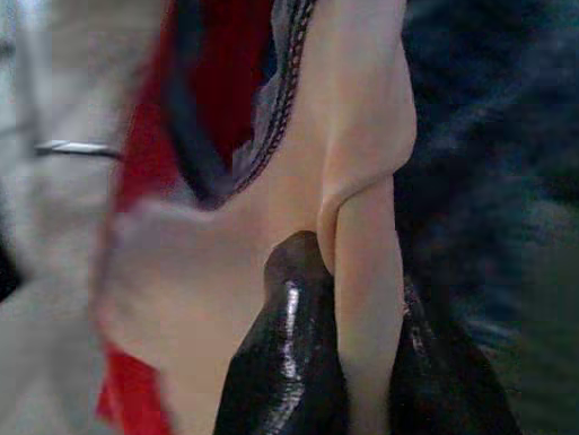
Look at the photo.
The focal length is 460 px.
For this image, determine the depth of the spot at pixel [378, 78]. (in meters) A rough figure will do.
0.07 m.
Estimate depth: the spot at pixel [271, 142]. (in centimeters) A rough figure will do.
11 cm.
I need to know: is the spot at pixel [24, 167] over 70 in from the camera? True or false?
False.
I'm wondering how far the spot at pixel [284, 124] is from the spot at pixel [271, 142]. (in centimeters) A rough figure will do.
1 cm.
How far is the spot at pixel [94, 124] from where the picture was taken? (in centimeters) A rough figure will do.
83 cm.
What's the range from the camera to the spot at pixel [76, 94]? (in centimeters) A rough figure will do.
86 cm.
